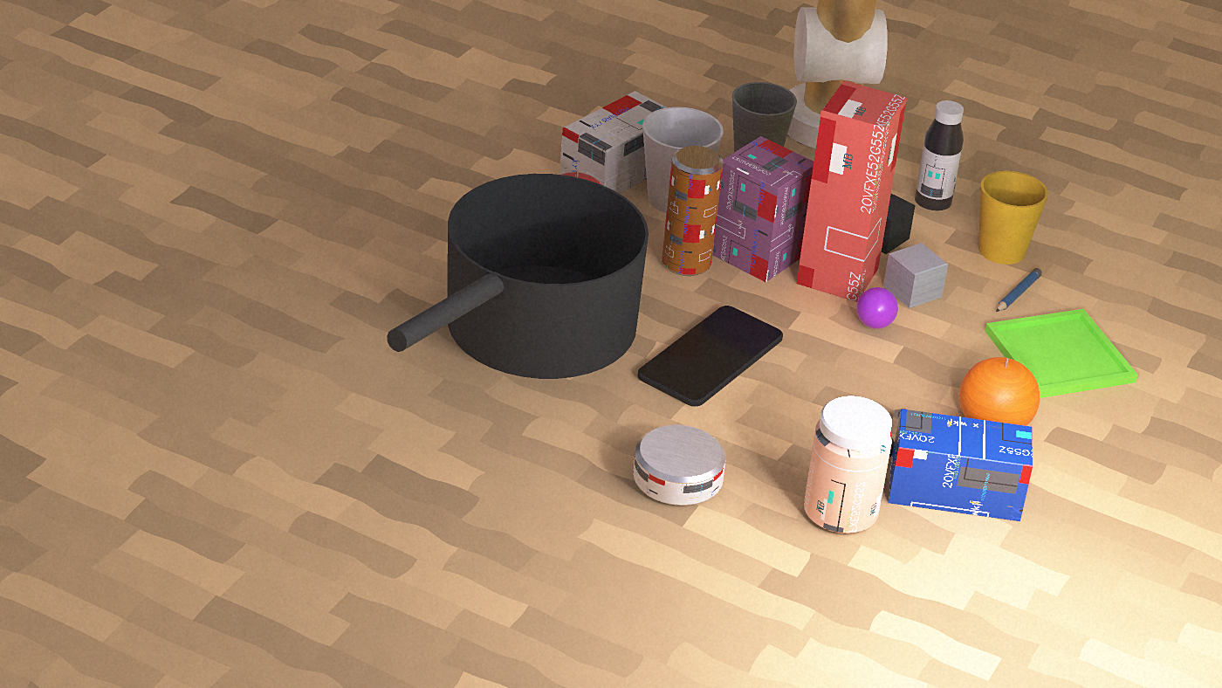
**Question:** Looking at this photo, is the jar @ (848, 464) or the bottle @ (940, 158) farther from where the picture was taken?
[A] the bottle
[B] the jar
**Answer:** A

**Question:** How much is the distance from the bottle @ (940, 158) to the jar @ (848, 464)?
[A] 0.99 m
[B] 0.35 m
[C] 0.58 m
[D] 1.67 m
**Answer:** C

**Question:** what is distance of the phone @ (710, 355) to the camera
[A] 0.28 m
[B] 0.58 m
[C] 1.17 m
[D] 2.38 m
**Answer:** D

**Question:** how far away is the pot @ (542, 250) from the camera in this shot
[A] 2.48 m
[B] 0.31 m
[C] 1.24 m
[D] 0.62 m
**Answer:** A

